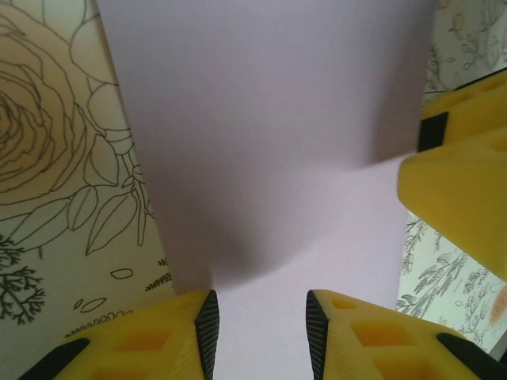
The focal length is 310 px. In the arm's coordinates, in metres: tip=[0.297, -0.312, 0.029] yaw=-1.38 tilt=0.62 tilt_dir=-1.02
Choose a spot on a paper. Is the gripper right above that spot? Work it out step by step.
Paper: at (83, 261)
Spot straight below the gripper: (240, 284)
Offset right in the image ≈ -0.044 m
Offset up in the image ≈ 0.022 m
Image right, in the arm's axes = (cos(yaw), sin(yaw)) = (cos(-1.38), sin(-1.38)) = (0.190, -0.982)
Image up, in the arm's axes = (-sin(yaw), cos(yaw)) = (0.982, 0.190)
Move = offset right × image right + offset up × image up = -0.044 × (0.190, -0.982) + 0.022 × (0.982, 0.190) = (0.013, 0.047) m
Target = tip + move = (0.297, -0.312) + (0.013, 0.047) = (0.310, -0.265) m
Length of the move = √(0.013² + 0.047²) = 0.049 m
Lined up (within 0.02 m)? 0.049 ≥ 0.02, so no
